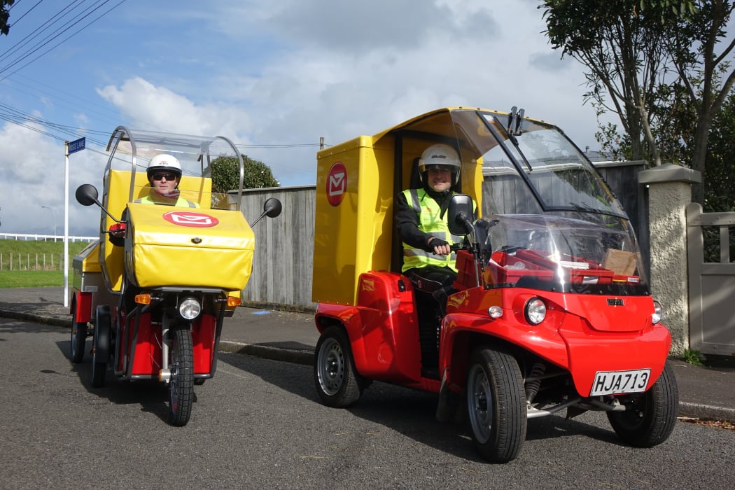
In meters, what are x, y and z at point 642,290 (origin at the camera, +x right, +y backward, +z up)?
(1.72, -4.41, -0.29)

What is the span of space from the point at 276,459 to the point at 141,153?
11.7 feet

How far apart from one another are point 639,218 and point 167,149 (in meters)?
5.43

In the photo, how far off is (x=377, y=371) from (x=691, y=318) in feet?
13.5

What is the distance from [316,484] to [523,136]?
2.71 meters

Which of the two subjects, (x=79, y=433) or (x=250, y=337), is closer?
(x=79, y=433)

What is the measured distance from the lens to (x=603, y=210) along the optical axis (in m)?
4.68

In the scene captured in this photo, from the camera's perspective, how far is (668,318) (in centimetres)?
784

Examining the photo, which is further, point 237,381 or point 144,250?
point 237,381

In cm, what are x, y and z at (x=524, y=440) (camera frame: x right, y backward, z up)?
(102, -455, -127)

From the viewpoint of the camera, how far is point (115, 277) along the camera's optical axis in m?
6.59

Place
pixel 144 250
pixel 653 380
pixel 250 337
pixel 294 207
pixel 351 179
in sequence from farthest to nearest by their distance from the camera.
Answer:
pixel 294 207 → pixel 250 337 → pixel 351 179 → pixel 144 250 → pixel 653 380

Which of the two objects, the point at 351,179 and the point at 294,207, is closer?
the point at 351,179

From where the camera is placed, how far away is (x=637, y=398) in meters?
4.61

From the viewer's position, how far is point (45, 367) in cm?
789

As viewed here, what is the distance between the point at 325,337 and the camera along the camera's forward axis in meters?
6.32

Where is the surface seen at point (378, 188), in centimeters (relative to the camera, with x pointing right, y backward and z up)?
(9, -609, 49)

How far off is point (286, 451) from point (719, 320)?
5271mm

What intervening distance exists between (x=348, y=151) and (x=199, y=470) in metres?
3.11

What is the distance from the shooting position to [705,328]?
25.1 feet

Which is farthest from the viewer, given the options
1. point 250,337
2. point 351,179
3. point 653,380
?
point 250,337

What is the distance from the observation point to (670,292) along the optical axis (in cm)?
788

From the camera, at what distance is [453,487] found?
387 centimetres
